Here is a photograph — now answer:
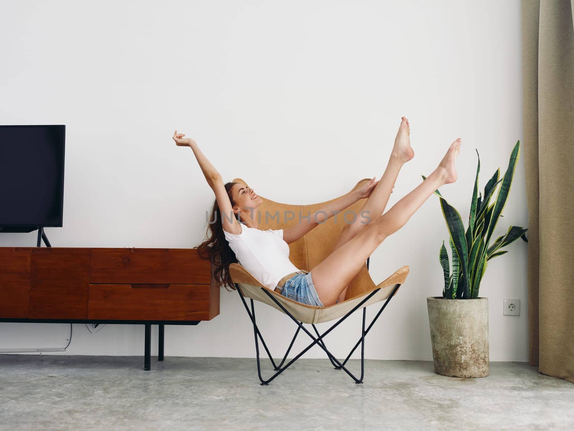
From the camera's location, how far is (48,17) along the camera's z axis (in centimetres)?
278

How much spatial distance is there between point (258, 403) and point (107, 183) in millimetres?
1674

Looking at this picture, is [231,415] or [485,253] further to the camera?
[485,253]

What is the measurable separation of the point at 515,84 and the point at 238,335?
7.31 feet

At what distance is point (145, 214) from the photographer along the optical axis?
2.66m

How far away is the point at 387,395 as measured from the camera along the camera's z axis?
5.95ft

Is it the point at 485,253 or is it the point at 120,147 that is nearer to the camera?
the point at 485,253

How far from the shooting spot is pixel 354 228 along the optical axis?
215 cm

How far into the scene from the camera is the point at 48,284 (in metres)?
2.19

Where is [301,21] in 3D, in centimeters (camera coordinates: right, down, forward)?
(9, -121, 273)

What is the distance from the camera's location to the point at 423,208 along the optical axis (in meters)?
2.60

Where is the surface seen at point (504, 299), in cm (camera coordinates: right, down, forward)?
(126, 48, 253)

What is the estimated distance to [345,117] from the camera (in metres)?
2.68

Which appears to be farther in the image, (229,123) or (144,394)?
(229,123)

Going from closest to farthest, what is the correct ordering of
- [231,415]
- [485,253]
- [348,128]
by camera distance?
[231,415], [485,253], [348,128]

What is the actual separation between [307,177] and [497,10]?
5.06ft

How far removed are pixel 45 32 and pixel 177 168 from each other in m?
1.23

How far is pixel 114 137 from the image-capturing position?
2.71 meters

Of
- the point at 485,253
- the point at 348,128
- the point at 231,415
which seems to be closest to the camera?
the point at 231,415

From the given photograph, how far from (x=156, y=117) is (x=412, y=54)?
63.7 inches

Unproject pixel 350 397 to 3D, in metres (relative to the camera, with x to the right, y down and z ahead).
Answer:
(0.26, 0.74, 1.79)

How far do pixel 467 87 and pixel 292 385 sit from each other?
2.00m

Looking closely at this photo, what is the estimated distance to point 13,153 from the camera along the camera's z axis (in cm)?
245
